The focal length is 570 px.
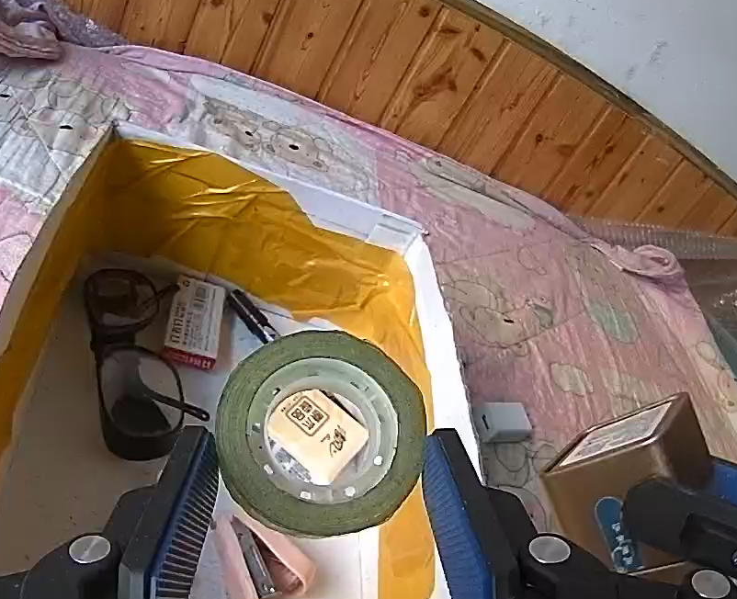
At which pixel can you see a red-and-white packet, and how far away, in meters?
(195, 324), 0.376 meters

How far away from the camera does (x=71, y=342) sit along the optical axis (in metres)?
0.326

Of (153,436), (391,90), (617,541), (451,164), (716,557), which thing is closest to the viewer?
(716,557)

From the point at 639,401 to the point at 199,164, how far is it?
0.557 m

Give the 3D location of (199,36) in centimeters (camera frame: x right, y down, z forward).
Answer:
(-20.7, -33.2, 63.3)

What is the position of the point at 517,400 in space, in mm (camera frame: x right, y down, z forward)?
(140, 93, 510)

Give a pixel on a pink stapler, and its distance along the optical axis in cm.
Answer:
[265,559], 28.5 cm

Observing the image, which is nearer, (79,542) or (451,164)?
(79,542)

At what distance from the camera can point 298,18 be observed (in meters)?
0.630

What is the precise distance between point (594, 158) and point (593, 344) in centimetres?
30.4

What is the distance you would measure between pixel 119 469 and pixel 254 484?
0.724 feet

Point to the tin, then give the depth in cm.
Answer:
[633, 470], 14.6 cm

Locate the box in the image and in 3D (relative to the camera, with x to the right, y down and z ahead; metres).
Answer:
(433,315), at (0.040, 0.010, 0.343)

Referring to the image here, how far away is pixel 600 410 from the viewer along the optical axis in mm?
566

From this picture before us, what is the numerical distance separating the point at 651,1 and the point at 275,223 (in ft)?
2.040

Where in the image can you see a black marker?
[252, 315]

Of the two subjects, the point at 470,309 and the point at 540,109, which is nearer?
the point at 470,309

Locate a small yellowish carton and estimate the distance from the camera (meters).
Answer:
[315,423], 0.123 meters

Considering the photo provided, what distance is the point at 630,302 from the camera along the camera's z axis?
801 mm

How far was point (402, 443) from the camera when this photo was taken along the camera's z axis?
12.5cm

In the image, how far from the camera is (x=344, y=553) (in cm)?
32.5

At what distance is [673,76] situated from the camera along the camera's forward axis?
2.286 feet

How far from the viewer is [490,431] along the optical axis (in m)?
0.450
